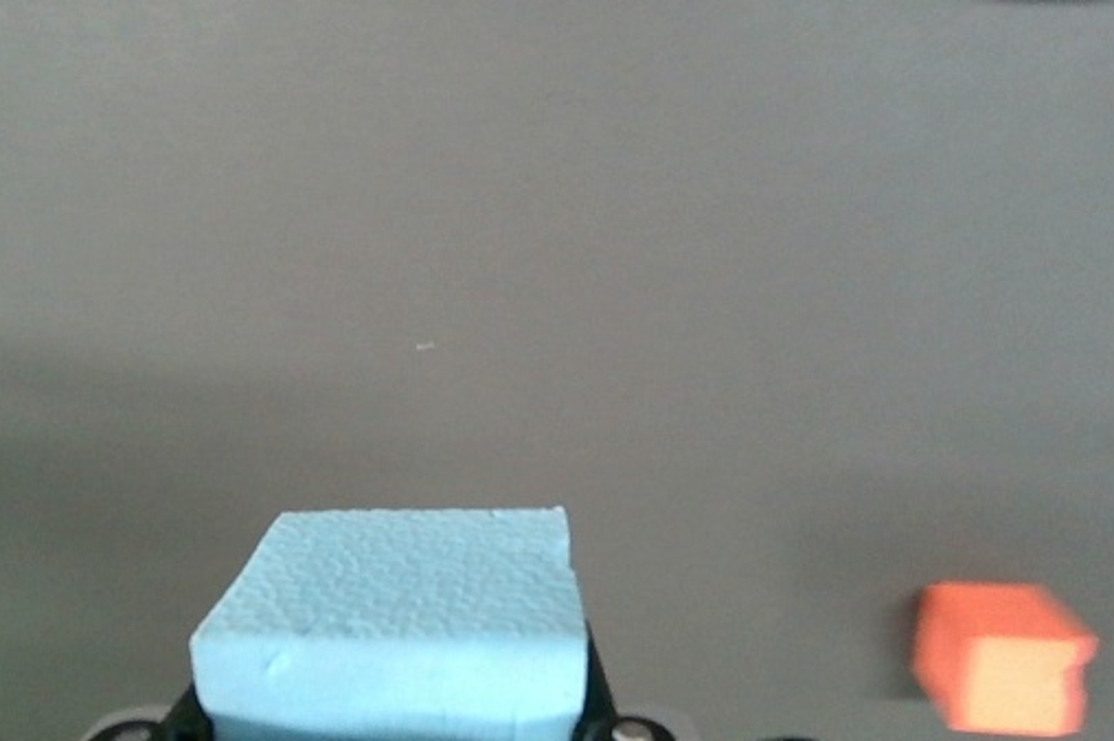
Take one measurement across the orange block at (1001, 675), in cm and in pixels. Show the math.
Actual size ~ 9.1 cm
Edges: (998, 736), (1008, 585)
Apparent size = sqrt((1008 - 998)**2 + (736 - 585)**2) = 151 px
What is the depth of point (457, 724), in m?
0.119
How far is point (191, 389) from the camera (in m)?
0.560
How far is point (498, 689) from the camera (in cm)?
11.8
